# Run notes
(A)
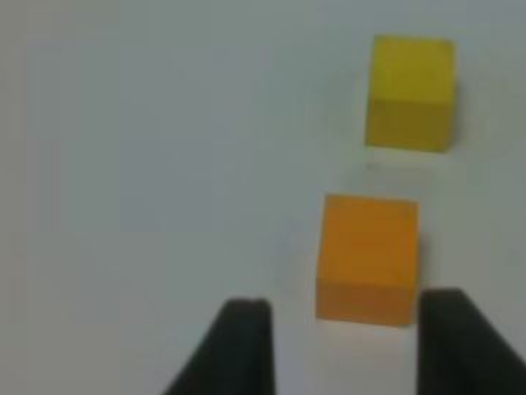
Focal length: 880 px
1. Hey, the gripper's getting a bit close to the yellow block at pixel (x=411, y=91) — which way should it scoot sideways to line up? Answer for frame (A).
Right
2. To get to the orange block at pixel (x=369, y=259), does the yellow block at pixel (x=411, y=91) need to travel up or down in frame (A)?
Down
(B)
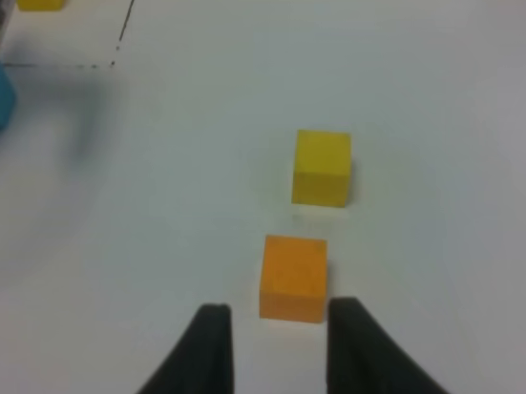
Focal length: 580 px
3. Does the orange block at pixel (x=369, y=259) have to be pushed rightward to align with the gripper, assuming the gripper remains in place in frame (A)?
No
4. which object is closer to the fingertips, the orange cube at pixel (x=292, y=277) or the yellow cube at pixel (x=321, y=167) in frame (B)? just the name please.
The orange cube
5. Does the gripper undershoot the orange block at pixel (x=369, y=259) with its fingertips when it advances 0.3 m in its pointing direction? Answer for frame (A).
No
